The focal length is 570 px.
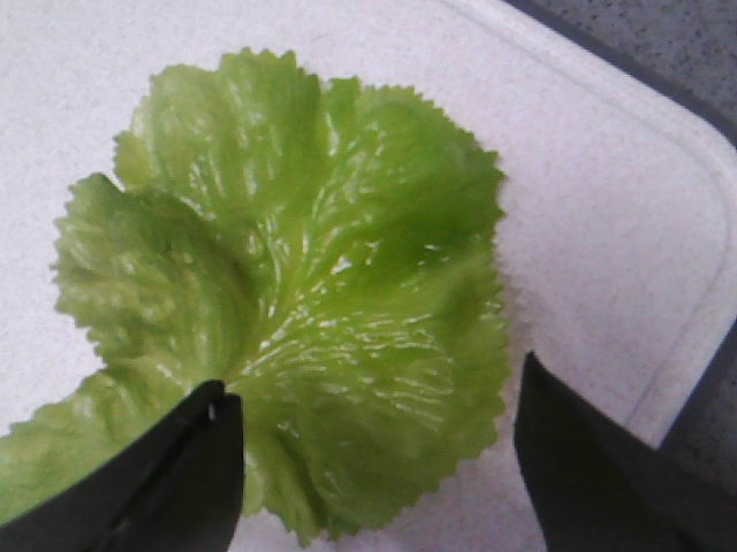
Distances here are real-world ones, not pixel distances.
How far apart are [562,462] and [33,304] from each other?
0.478 feet

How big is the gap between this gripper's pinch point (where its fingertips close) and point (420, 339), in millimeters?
32

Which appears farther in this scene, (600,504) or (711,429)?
(711,429)

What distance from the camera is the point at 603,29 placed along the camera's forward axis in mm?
175

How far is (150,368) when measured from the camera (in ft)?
0.452

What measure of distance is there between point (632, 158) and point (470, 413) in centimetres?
8.7

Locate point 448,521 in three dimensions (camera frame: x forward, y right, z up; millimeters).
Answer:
(150, 22, -68)

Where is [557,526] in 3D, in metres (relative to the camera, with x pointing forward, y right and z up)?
(0.095, 0.032, -0.044)

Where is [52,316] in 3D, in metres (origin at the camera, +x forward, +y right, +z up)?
(0.162, -0.088, -0.015)

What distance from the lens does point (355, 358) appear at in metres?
0.146

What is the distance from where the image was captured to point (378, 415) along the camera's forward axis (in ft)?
0.471

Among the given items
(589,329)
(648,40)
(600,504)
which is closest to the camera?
(600,504)

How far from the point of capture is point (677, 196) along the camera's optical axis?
163 mm

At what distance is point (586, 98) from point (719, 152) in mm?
40

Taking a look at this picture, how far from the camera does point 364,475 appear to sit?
0.471ft

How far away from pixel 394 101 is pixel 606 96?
6.3 centimetres

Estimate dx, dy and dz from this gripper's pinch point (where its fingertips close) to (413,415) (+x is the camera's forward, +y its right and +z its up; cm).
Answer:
(2.6, 0.9, -0.7)

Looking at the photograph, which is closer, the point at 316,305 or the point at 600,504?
the point at 600,504

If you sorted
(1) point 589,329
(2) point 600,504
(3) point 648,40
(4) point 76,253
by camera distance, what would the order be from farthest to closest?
(3) point 648,40 → (1) point 589,329 → (4) point 76,253 → (2) point 600,504

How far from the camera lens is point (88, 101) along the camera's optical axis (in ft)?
0.566

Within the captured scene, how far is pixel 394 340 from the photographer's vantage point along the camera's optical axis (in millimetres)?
145

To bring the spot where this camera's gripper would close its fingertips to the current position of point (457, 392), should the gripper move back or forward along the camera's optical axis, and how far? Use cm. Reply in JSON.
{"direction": "forward", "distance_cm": 2.6}

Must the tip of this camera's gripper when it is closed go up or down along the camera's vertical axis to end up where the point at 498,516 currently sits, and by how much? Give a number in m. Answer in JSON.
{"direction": "down", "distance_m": 0.035}

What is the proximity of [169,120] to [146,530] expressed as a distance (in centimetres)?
10.5

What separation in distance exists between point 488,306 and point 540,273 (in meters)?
0.024

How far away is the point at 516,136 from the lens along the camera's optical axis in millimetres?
167
